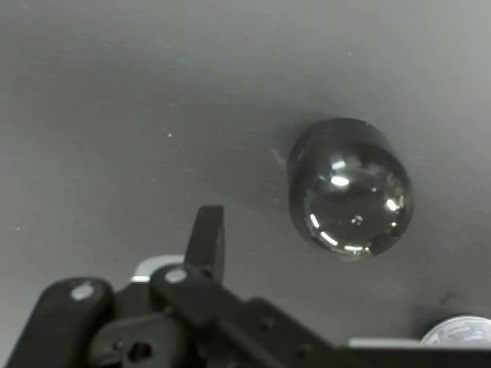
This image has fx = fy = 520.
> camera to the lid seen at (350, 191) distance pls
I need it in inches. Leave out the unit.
8.2
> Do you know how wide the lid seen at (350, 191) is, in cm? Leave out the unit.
5.1
